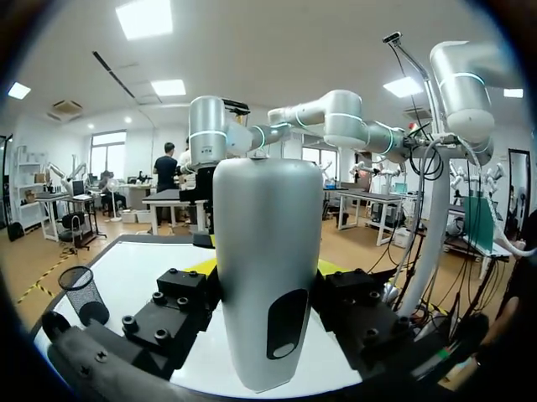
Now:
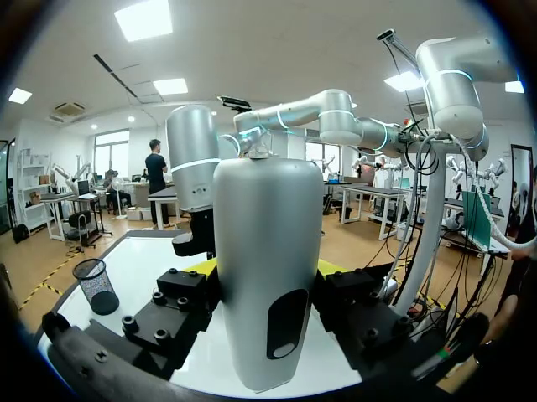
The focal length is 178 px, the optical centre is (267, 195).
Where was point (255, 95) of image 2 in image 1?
[252, 98]
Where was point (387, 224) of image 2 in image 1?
[385, 230]
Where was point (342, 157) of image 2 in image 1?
[339, 163]
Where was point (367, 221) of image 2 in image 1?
[365, 227]
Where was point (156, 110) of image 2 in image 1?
[153, 111]
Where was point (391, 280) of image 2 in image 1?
[392, 288]
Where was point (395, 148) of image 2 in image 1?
[400, 153]
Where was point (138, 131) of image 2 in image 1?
[135, 133]
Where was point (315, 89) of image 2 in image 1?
[314, 93]
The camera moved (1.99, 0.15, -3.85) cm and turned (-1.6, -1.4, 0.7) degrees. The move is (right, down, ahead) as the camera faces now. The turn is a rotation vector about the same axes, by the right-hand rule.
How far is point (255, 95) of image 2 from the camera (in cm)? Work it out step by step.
Match in image 1: (252, 98)
Lens distortion: too large to triangulate
Depth ≈ 337.6 cm
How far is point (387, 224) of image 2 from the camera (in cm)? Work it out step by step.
Match in image 1: (385, 230)
Lens distortion: too large to triangulate
Depth ≈ 291.6 cm
